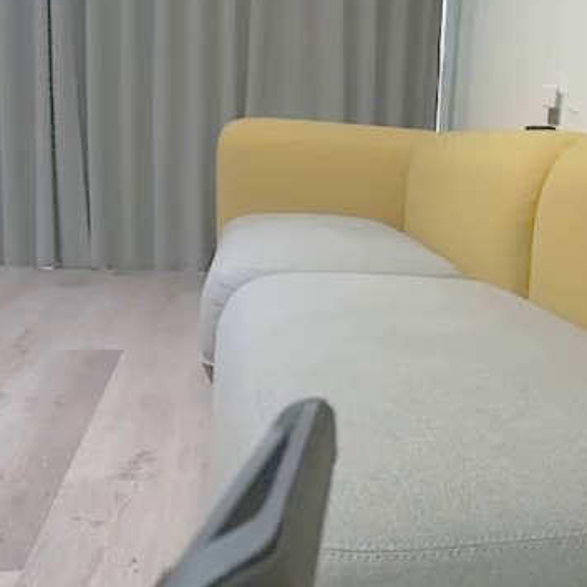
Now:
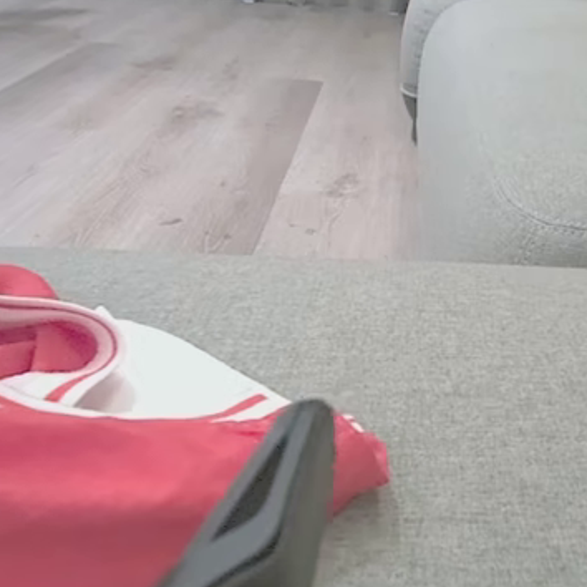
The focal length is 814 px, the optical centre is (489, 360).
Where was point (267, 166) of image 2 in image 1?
[54, 451]
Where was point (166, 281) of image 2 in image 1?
out of view
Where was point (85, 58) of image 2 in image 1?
out of view
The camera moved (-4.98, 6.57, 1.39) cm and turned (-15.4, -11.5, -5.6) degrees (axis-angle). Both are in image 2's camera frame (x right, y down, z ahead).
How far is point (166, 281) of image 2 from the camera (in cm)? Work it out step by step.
Same point in image 1: out of view, so can't triangulate
Depth ≈ 33.9 cm
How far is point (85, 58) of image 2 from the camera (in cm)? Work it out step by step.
Same point in image 1: out of view, so can't triangulate
Depth ≈ 220.1 cm
